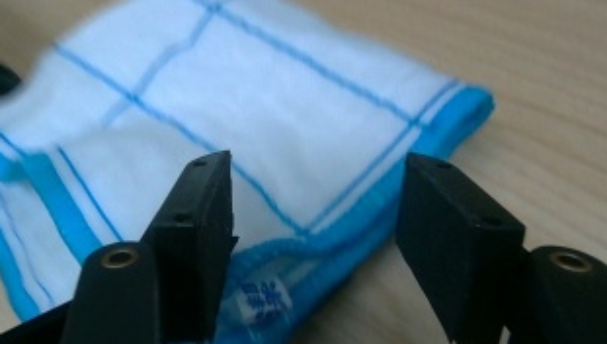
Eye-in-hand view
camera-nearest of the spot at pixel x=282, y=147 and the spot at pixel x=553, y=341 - the spot at pixel x=553, y=341
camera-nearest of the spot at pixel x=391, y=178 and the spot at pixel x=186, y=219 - the spot at pixel x=186, y=219
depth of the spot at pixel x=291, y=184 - 13 cm
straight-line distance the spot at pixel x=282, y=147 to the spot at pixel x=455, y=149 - 6 cm
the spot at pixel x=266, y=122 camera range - 13 cm
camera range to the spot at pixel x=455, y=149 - 14 cm
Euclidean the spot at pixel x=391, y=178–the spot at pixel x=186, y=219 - 7 cm
